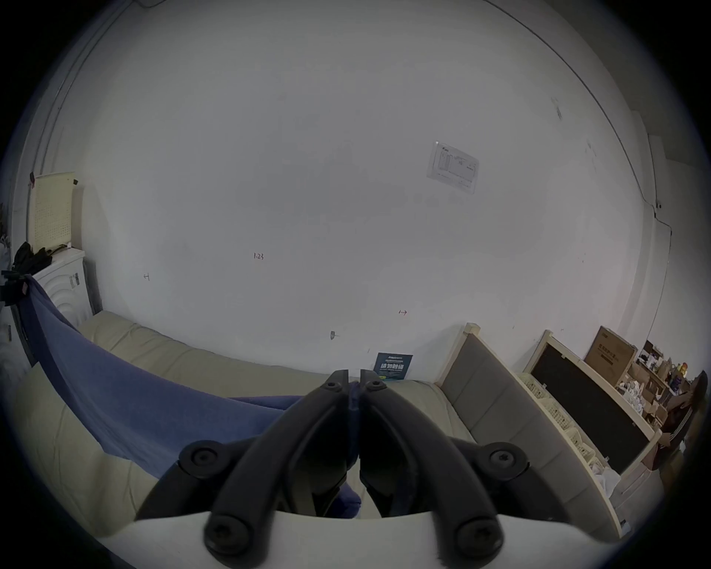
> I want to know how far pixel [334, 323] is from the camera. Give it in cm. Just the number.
85.4
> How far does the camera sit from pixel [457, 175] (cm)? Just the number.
70.8
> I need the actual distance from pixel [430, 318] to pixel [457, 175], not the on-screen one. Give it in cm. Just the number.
62.3
